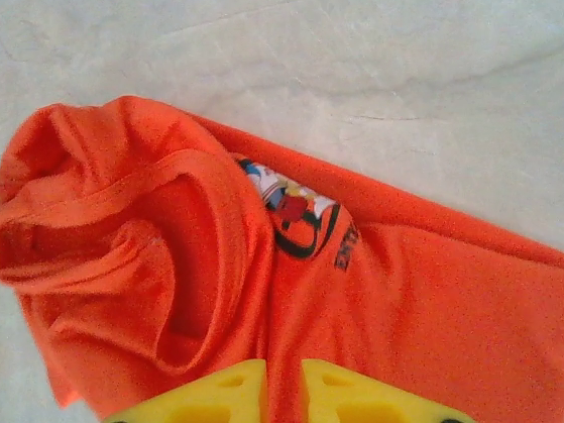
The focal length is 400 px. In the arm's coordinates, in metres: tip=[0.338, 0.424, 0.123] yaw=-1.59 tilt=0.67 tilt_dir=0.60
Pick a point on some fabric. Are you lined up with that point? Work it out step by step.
Fabric: pixel (171, 246)
Where the gripper would land if lowered vertically: (367, 322)
Offset right in the picture ~ -0.095 m
Offset up in the picture ~ 0.035 m
Picture right, in the arm's axes = (cos(yaw), sin(yaw)) = (cos(-1.59), sin(-1.59)) = (-0.019, -1.000)
Picture up, in the arm's axes = (-sin(yaw), cos(yaw)) = (1.000, -0.019)
Move = offset right * picture right + offset up * picture up = -0.095 * (-0.019, -1.000) + 0.035 * (1.000, -0.019) = (0.037, 0.094) m
Goal = tip + move = (0.338, 0.424) + (0.037, 0.094) = (0.375, 0.518) m
Length of the move = sqrt(0.037**2 + 0.094**2) = 0.101 m
Lined up (within 0.02 m)? 0.101 >= 0.02, so no
